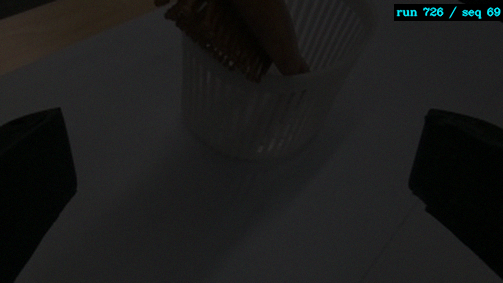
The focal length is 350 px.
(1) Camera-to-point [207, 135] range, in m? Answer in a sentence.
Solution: Along the camera's viewing axis, point [207, 135] is 0.250 m out.
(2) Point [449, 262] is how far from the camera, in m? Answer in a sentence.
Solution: The distance between the lens and point [449, 262] is 0.247 m.
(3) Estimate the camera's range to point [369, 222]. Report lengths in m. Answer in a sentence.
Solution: In this image, the depth of point [369, 222] is roughly 0.253 m.
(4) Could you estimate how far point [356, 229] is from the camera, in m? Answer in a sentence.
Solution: The depth at point [356, 229] is 0.247 m.
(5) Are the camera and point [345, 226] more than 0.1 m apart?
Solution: yes
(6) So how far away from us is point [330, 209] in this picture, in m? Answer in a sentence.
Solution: The range from the camera to point [330, 209] is 0.253 m.
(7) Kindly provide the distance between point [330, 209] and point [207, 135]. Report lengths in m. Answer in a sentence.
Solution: The vector from point [330, 209] to point [207, 135] has a length of 0.103 m.
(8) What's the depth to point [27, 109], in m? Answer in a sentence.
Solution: The distance from the camera to point [27, 109] comes out to 0.252 m.
